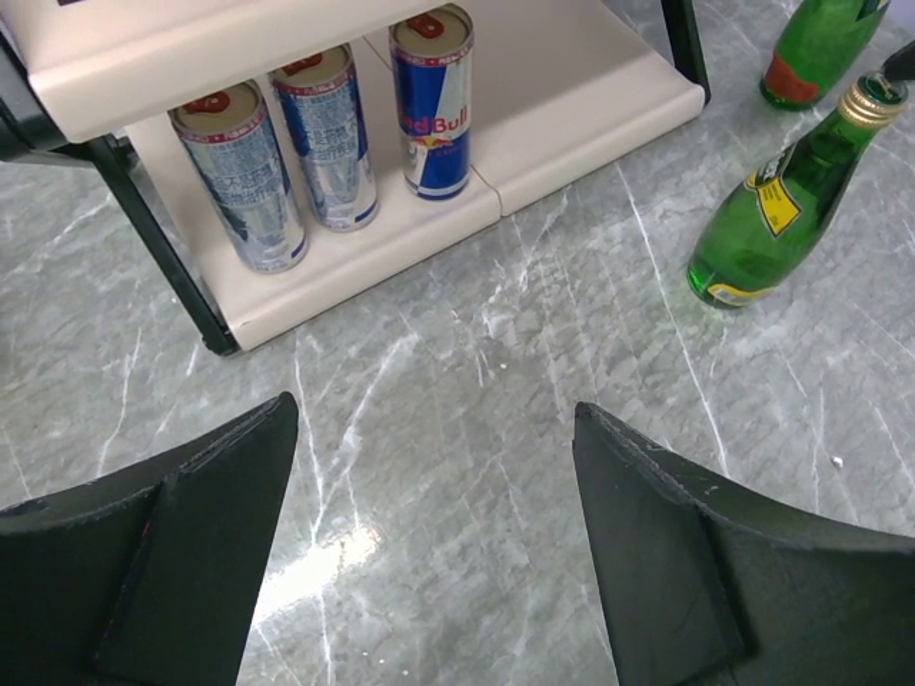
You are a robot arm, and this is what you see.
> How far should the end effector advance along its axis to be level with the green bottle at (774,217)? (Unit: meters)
0.205m along the approach axis.
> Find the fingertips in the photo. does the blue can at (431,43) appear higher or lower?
The blue can at (431,43) is higher in the photo.
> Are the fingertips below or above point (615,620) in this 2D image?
The fingertips appear above point (615,620) in the 2D image.
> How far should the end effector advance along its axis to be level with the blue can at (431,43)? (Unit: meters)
0.271m along the approach axis.
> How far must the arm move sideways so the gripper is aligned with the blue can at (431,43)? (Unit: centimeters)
My estimate is 1.2cm to the left.
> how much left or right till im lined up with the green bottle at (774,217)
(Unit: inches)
8.0in to the right, approximately.
